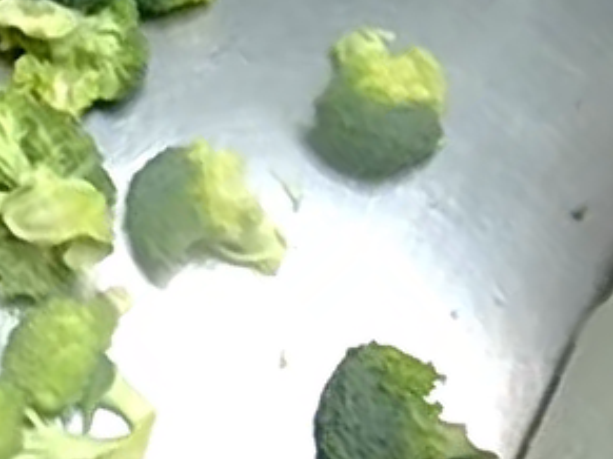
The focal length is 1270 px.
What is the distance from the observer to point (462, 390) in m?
0.461

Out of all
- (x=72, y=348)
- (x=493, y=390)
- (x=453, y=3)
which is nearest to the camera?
(x=72, y=348)

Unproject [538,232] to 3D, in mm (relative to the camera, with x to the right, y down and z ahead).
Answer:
(87, 1, 486)

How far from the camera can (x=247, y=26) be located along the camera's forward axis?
0.499 meters

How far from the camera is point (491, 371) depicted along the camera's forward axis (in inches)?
18.34

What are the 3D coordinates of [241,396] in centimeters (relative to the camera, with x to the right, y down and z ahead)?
(-2.4, 6.0, 45.7)

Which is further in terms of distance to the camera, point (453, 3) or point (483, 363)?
point (453, 3)

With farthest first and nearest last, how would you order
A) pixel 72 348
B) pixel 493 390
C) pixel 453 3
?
pixel 453 3 > pixel 493 390 > pixel 72 348

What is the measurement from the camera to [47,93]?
450 mm

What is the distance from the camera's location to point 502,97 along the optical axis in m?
0.506

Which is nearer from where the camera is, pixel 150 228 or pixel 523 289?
pixel 150 228

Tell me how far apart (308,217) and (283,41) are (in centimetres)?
7.5

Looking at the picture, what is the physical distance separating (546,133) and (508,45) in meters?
0.041

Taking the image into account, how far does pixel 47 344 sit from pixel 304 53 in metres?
0.161

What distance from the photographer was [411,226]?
1.578 ft

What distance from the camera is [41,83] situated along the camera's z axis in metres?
0.450

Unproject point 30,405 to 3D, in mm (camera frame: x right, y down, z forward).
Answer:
(-93, 59, 420)

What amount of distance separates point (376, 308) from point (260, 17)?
12.5 centimetres

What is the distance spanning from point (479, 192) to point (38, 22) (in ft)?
0.581

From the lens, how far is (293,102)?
19.40 inches

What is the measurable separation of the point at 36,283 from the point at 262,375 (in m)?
0.088

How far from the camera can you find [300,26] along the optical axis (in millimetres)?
504
